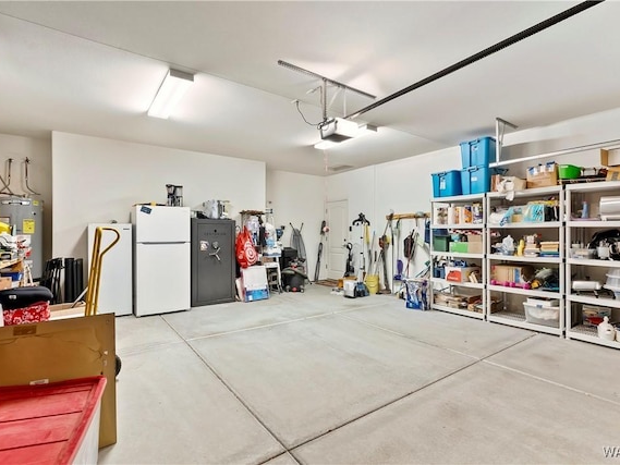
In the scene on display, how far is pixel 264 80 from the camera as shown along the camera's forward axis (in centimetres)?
315

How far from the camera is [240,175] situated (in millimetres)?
6651

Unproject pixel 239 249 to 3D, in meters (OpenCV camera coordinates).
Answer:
(-1.39, 0.34, 6.06)

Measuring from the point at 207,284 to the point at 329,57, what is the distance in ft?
14.1

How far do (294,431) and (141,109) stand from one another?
4.03m

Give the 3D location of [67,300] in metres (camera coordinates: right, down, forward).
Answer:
(-3.64, 1.01, 4.67)

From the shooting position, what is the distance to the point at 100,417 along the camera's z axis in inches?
73.4

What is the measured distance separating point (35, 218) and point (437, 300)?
6.62 meters

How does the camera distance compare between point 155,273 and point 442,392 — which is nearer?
point 442,392

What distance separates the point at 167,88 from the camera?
10.9ft

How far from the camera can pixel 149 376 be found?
9.12 feet

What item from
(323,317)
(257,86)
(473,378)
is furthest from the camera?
(323,317)

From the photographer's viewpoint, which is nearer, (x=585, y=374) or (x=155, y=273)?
(x=585, y=374)

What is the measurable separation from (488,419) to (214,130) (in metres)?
4.76

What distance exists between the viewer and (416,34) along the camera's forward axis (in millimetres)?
2427

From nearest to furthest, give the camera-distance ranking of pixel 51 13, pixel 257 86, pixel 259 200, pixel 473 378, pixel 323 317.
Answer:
pixel 51 13, pixel 473 378, pixel 257 86, pixel 323 317, pixel 259 200

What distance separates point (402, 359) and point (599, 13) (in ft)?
10.6

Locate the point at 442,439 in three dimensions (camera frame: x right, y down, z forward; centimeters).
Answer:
(83, 129, 190)

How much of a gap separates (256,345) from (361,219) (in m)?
4.61

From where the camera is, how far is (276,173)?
7757 millimetres

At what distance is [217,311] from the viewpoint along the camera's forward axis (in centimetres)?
509

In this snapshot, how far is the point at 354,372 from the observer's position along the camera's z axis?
280cm
